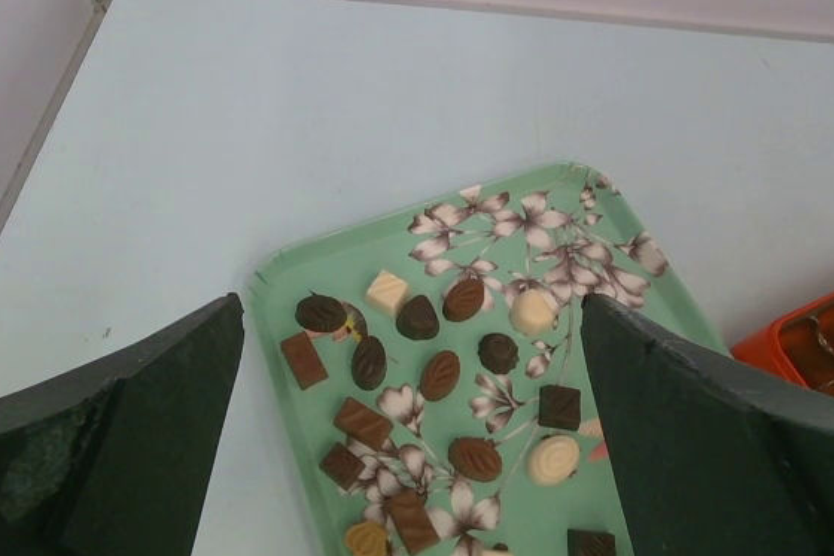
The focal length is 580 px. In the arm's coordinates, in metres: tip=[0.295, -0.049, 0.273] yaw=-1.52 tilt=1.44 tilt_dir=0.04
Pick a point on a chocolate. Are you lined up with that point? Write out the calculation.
Chocolate: pixel (304, 362)
Where the gripper would land if lowered straight down: (391, 485)
Error right in the picture ≈ -0.060 m
Error up in the picture ≈ 0.074 m
Picture right, in the arm's axes = (cos(yaw), sin(yaw)) = (cos(-1.52), sin(-1.52)) = (0.051, -0.999)
Picture up, in the arm's axes = (-sin(yaw), cos(yaw)) = (0.999, 0.051)
Move = error right · picture right + error up · picture up = -0.060 · (0.051, -0.999) + 0.074 · (0.999, 0.051) = (0.071, 0.064) m
New position = tip + move = (0.295, -0.049) + (0.071, 0.064) = (0.366, 0.015) m
Distance to move = √(0.071² + 0.064²) = 0.096 m
Lined up (within 0.02 m)? 0.096 ≥ 0.02, so no
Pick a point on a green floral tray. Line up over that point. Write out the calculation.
Green floral tray: pixel (553, 230)
Where the gripper would land if lowered straight down: (391, 485)
Error right in the picture ≈ 0.127 m
Error up in the picture ≈ 0.194 m
Picture right, in the arm's axes = (cos(yaw), sin(yaw)) = (cos(-1.52), sin(-1.52)) = (0.051, -0.999)
Picture up, in the arm's axes = (-sin(yaw), cos(yaw)) = (0.999, 0.051)
Move = error right · picture right + error up · picture up = 0.127 · (0.051, -0.999) + 0.194 · (0.999, 0.051) = (0.200, -0.117) m
New position = tip + move = (0.295, -0.049) + (0.200, -0.117) = (0.495, -0.166) m
Distance to move = √(0.200² + (-0.117)²) = 0.232 m
Lined up to begin with (within 0.02 m)? 0.232 ≥ 0.02, so no
